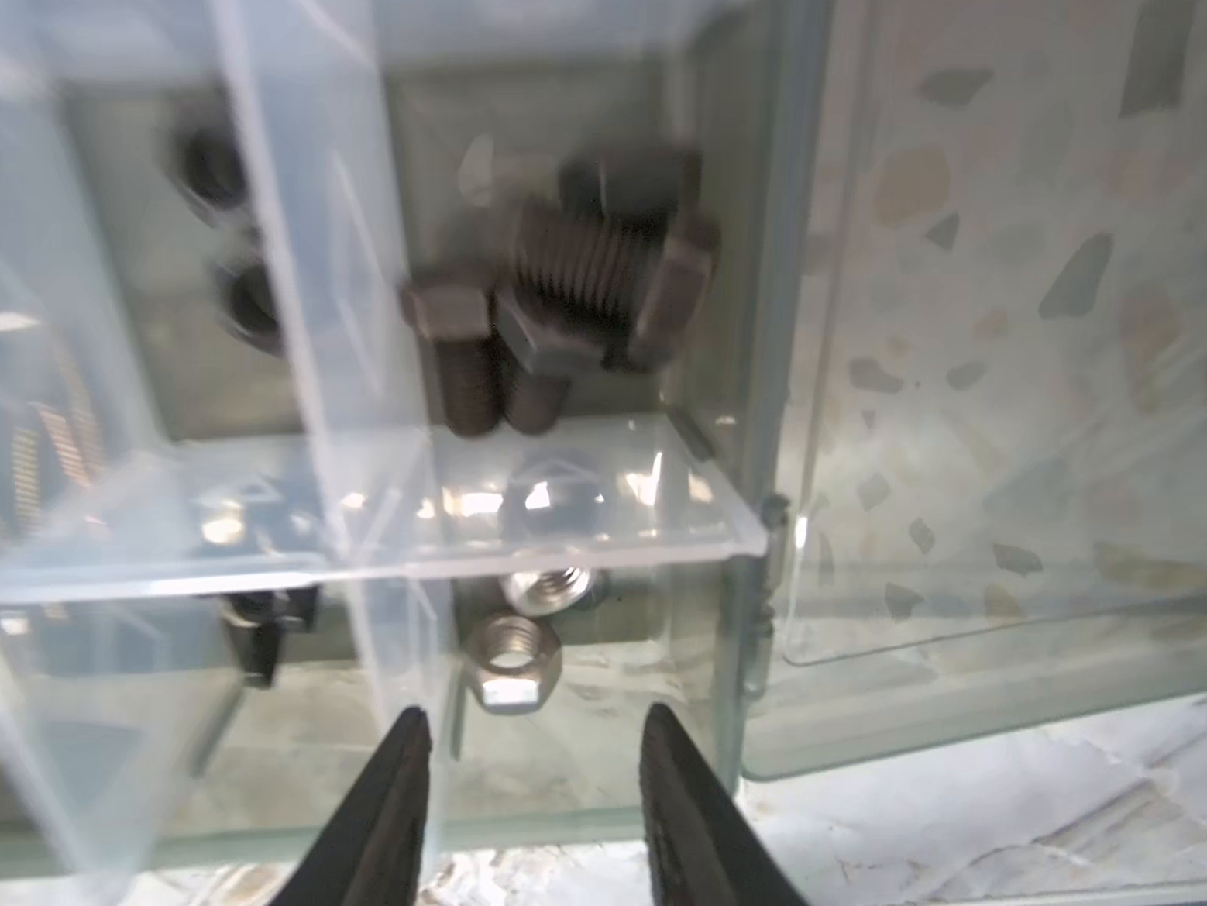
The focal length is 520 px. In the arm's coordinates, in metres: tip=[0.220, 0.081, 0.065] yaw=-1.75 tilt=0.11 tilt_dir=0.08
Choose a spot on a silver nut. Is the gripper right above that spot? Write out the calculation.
Silver nut: at (514, 649)
Where the gripper would land: (537, 571)
Error right in the picture ≈ -0.007 m
Error up in the picture ≈ -0.025 m
Picture right, in the arm's axes = (cos(yaw), sin(yaw)) = (cos(-1.75), sin(-1.75)) = (-0.178, -0.984)
Picture up, in the arm's axes = (-sin(yaw), cos(yaw)) = (0.984, -0.178)
Move = error right × picture right + error up × picture up = -0.007 × (-0.178, -0.984) + (-0.025) × (0.984, -0.178) = (-0.023, 0.011) m
New position = tip + move = (0.220, 0.081) + (-0.023, 0.011) = (0.197, 0.092) m
Distance to move = √((-0.023)² + 0.011²) = 0.025 m
Lined up (within 0.02 m)? 0.025 ≥ 0.02, so no
